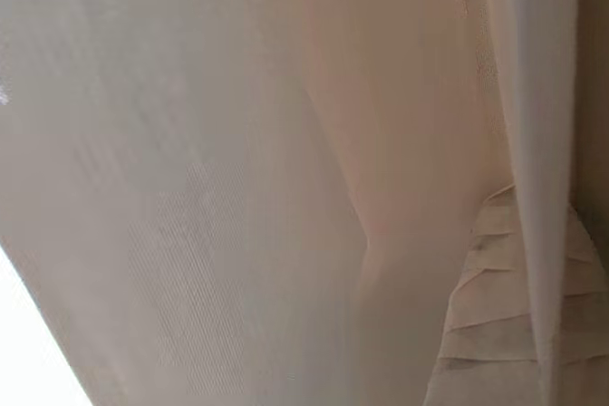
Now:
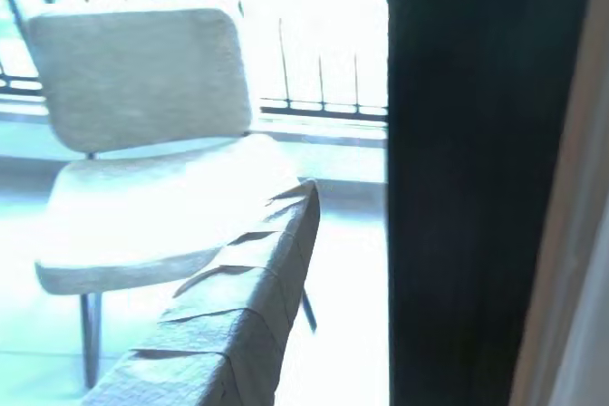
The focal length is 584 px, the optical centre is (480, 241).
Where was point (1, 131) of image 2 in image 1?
out of view
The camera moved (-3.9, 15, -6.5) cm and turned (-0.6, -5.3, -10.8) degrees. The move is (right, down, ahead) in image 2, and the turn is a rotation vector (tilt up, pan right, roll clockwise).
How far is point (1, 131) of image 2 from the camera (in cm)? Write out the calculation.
Same point in image 1: out of view, so can't triangulate
Depth by eye ~ 202.1 cm
